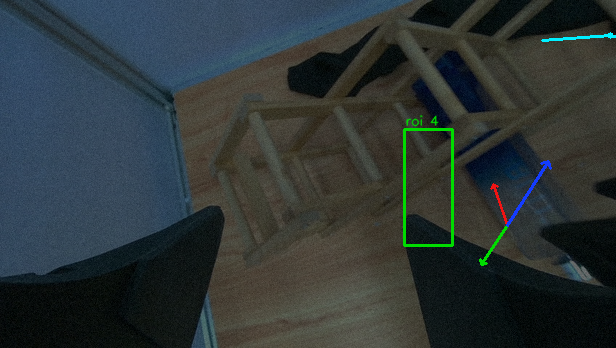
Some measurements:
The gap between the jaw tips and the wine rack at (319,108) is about 7.5 inches.
